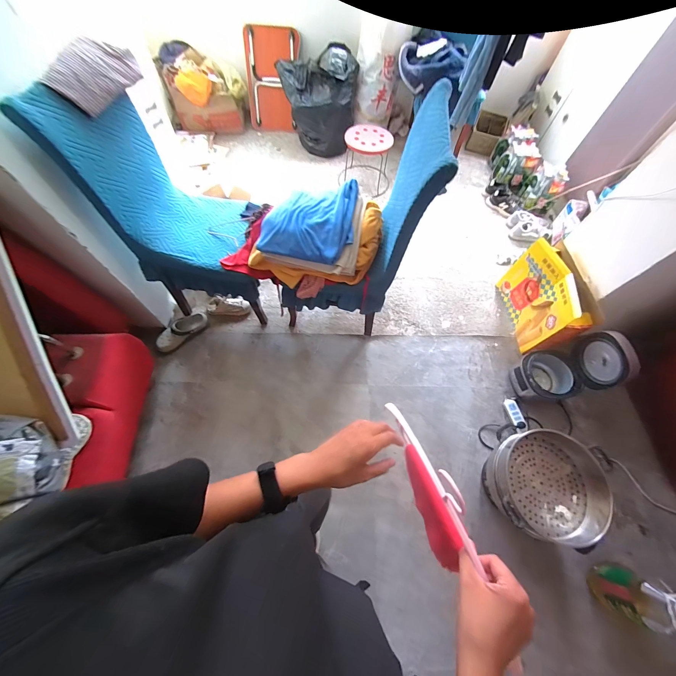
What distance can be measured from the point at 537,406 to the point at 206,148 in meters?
2.66

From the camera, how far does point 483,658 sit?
0.992 ft

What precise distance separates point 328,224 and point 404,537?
126.5 cm

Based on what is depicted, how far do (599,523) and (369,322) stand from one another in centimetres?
115.7

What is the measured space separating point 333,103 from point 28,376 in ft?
7.07

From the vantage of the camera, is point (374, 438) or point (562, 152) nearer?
point (374, 438)

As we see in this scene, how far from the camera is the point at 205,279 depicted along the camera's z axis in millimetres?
1238

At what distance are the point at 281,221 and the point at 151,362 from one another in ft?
2.85

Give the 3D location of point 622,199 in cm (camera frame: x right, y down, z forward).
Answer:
(118.0, -57.4, 120.4)

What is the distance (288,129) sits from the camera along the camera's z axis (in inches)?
87.27

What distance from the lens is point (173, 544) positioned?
0.686 feet

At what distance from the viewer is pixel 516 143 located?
1900 millimetres

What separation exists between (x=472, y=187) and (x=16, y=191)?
237.4 centimetres

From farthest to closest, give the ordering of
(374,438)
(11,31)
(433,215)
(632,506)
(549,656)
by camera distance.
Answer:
1. (433,215)
2. (632,506)
3. (549,656)
4. (11,31)
5. (374,438)

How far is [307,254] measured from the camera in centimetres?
105.1

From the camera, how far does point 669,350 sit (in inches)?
49.45

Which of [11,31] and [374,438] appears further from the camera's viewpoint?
[11,31]

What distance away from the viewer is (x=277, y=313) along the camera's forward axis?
1.60 meters

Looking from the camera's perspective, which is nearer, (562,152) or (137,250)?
(137,250)

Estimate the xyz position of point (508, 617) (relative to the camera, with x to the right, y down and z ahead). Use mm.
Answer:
(185, 302, 315)

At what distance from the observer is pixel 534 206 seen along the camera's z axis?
1.93m

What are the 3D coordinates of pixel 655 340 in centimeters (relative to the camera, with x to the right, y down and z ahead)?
(140.7, 1.3, 128.6)

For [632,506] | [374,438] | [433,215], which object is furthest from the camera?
[433,215]
